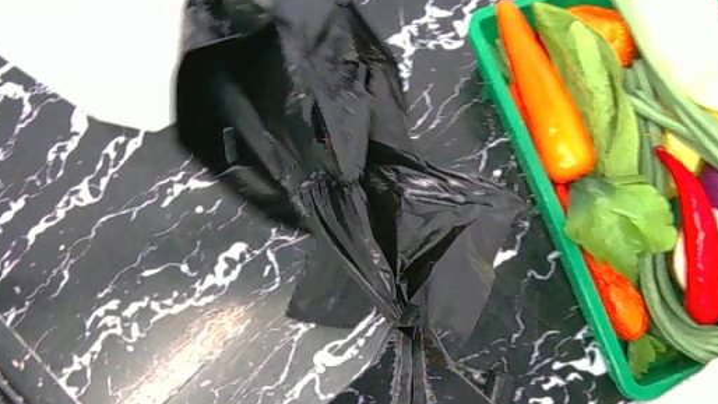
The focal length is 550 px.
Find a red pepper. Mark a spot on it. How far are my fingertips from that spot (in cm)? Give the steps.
Where the fingertips would meet: pixel (413, 338), depth ≈ 14.9 cm
Red pepper: pixel (704, 260), depth ≈ 44.7 cm
Ahead = object depth − fingertip depth = 44.7 − 14.9 = 29.8 cm
Right of the fingertips ≈ 23.6 cm
Down from the fingertips ≈ -2.5 cm
Distance = √(ahead² + right² + down²) = √(29.8² + 23.6² + (-2.5)²) = 38.1 cm
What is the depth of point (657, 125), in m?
0.493
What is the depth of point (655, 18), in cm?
49.9
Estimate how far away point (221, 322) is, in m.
0.500
